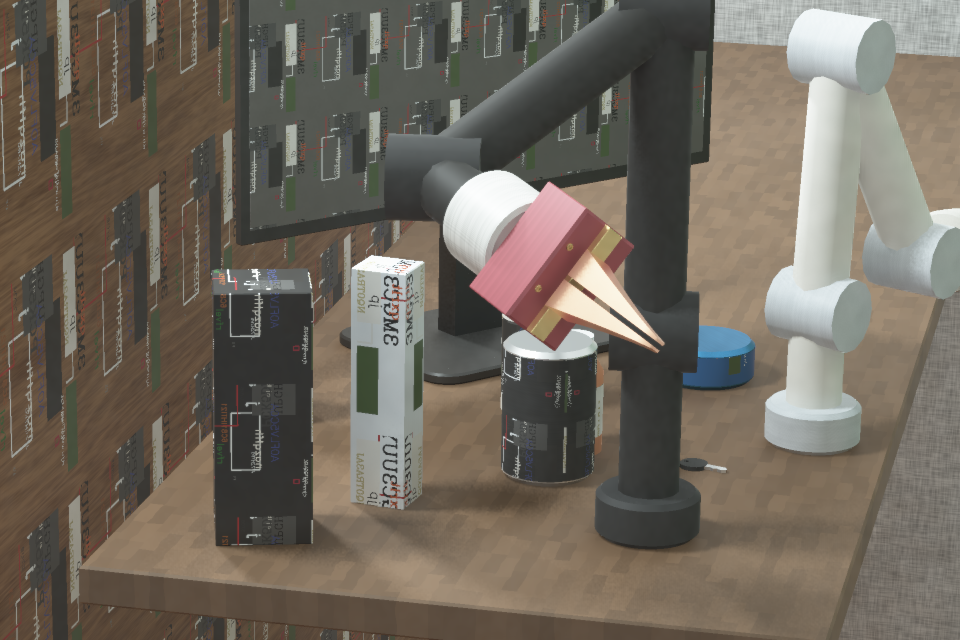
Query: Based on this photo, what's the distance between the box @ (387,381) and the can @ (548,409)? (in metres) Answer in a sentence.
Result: Measured point to point, the box @ (387,381) and the can @ (548,409) are 0.14 meters apart.
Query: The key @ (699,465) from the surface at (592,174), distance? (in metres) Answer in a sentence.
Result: From the key @ (699,465) to the surface at (592,174) it is 0.43 meters.
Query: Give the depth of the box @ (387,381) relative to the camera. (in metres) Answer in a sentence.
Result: The camera sees the box @ (387,381) at a depth of 2.39 meters.
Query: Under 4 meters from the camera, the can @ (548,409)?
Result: yes
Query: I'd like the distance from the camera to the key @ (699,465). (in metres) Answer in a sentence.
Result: The depth of the key @ (699,465) is 2.51 meters.
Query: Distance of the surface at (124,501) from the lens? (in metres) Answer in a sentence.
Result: The z-distance from the camera to the surface at (124,501) is 2.90 meters.
